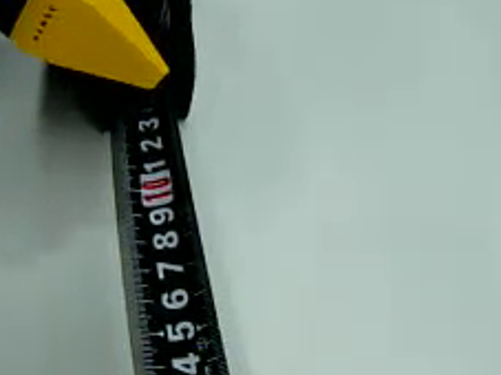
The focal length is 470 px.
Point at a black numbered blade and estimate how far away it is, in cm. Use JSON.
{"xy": [177, 349], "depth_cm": 11.8}
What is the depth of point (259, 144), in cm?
17.8
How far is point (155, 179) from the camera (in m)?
0.143
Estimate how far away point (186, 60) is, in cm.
16.8
